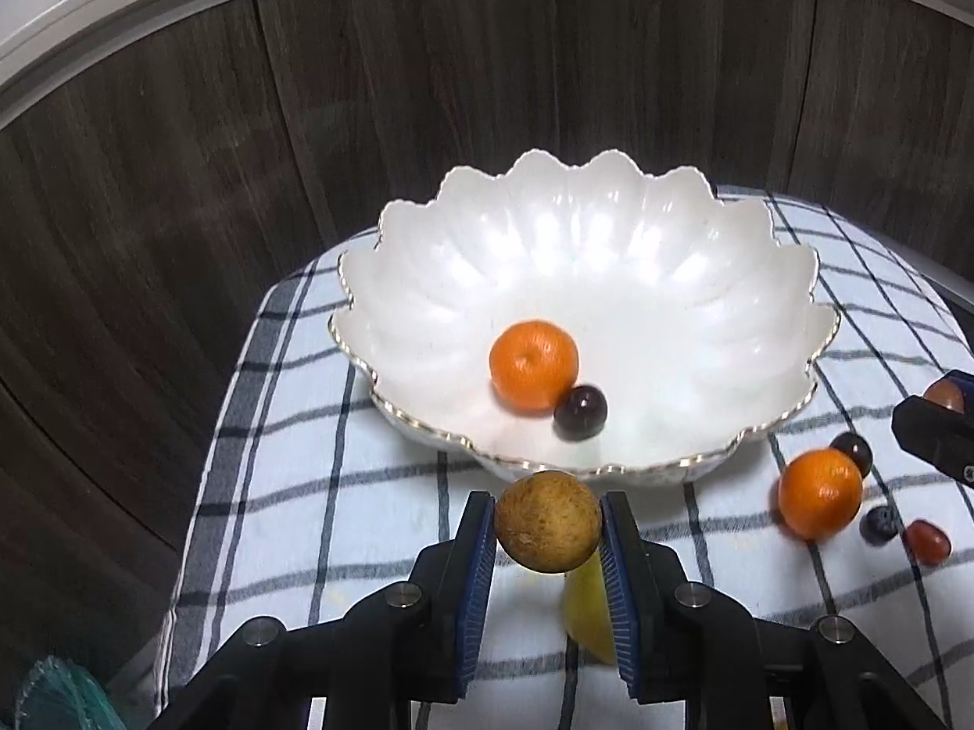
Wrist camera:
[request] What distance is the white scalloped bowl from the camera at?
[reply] 30.1 centimetres
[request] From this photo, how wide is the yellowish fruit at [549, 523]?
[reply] 2.4 centimetres
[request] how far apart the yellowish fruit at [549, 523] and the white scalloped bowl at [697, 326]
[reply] 23.2 centimetres
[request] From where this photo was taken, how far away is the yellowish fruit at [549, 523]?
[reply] 10.3 centimetres
